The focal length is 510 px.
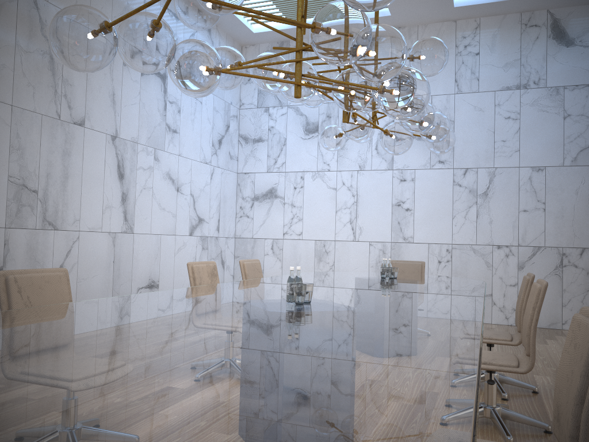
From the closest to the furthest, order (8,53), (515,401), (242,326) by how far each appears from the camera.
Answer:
(242,326) → (515,401) → (8,53)

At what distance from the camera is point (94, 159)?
629 cm

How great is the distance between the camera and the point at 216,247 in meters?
9.15

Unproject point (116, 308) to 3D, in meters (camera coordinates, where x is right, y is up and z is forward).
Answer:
(-0.89, -0.44, 2.56)

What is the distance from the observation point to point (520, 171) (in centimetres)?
808

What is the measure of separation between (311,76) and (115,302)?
1699mm

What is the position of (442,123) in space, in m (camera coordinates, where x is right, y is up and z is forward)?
(1.31, 0.86, 4.50)

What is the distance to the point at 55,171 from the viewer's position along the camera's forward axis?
18.8 feet

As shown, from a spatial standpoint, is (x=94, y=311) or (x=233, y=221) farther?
(x=233, y=221)

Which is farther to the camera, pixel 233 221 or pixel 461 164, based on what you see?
pixel 233 221

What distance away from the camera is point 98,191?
20.9 ft

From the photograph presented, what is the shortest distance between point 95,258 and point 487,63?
22.0ft

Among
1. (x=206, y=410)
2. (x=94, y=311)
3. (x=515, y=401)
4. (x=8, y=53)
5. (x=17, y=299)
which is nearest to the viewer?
(x=206, y=410)

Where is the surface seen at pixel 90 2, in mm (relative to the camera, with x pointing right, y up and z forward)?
(-2481, 2655, 6205)

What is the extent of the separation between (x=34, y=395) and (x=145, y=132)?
648 cm

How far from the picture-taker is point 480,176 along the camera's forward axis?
326 inches

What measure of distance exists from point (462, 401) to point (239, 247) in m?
8.70

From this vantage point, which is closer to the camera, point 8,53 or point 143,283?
point 8,53

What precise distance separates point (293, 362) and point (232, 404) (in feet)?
1.42

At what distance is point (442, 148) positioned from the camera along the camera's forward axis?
15.9ft

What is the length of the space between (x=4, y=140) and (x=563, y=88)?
25.3ft

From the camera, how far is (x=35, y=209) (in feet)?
18.0

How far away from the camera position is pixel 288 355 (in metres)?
1.62
